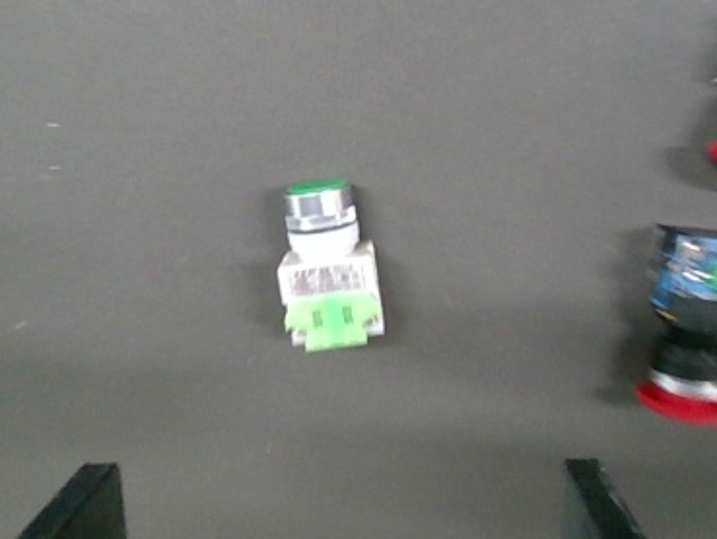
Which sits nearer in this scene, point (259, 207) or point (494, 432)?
point (259, 207)

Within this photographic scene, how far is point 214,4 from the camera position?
11.43 inches

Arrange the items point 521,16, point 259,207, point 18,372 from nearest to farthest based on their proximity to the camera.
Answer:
point 521,16 → point 259,207 → point 18,372

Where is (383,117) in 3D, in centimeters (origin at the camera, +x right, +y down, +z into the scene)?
(1.0, -6.1, 29.9)

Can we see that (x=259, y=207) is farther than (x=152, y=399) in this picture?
No

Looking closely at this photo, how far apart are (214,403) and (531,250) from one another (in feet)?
0.495

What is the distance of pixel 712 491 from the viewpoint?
335mm

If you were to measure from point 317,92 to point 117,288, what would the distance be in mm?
117

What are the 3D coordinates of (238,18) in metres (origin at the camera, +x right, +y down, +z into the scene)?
(-0.047, -0.098, 0.291)

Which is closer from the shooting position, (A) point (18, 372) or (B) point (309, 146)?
(B) point (309, 146)

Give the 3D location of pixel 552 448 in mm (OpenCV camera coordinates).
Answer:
(86, 79, 333)

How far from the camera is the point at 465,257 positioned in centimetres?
31.3

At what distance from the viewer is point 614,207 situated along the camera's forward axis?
30.5 centimetres

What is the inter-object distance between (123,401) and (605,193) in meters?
0.223

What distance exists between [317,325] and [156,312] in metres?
0.076

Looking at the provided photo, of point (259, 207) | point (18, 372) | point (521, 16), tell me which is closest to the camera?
point (521, 16)

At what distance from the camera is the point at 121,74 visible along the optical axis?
0.978ft

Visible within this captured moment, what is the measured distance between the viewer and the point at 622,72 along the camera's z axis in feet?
0.956

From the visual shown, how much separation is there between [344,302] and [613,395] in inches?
5.06

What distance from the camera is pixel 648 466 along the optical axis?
0.333 metres

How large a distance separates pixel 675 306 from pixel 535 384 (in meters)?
0.069

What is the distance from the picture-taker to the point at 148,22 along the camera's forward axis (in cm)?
29.3

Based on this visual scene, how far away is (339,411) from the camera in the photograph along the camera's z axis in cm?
33.2
